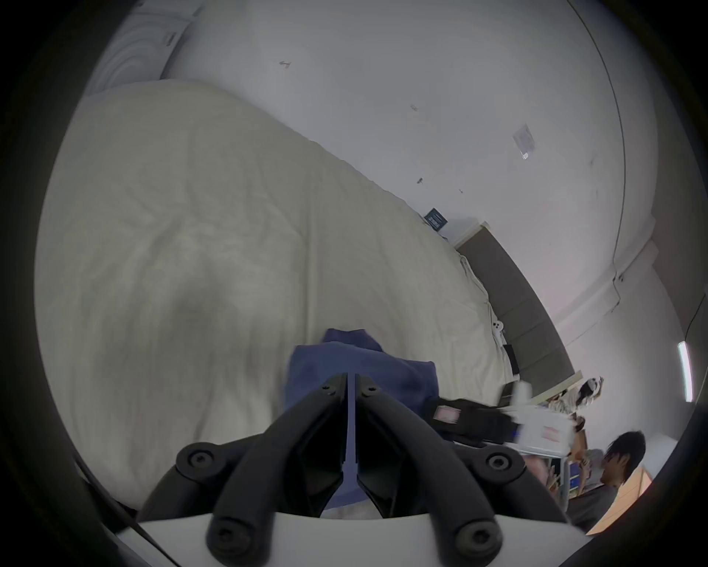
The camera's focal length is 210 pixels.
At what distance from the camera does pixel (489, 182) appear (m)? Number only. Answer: 1.141
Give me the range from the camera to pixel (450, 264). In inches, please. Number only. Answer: 38.2
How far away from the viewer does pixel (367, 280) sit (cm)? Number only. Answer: 38.8
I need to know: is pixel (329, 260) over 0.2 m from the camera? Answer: yes
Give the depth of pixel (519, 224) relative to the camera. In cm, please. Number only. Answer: 140.0
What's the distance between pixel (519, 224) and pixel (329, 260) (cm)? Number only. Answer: 186.9
